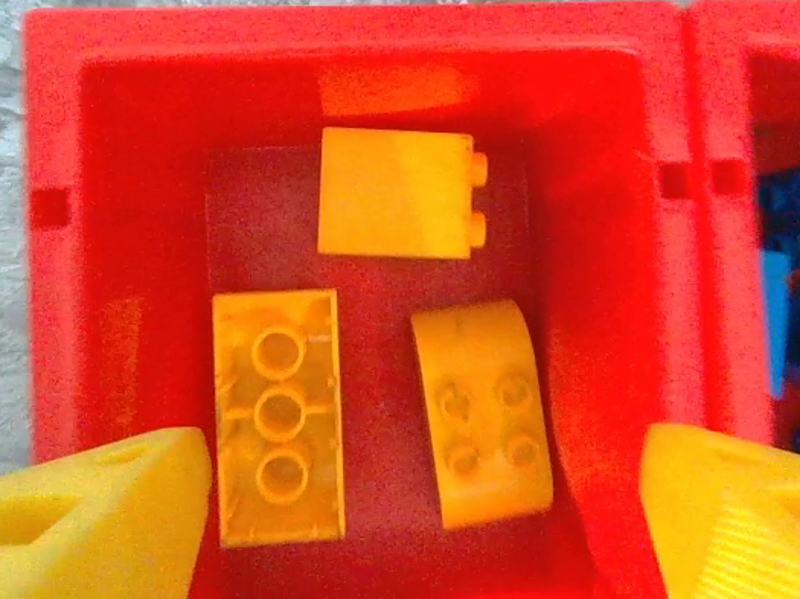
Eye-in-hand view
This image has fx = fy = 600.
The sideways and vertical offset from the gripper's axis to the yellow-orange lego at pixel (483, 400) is 1.7 cm right and 3.9 cm down.
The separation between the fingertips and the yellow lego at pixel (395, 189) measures 7.5 cm.
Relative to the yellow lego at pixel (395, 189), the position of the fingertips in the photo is lower.
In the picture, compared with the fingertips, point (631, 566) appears lower.
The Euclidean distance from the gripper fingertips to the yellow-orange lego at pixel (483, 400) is 7.4 cm.
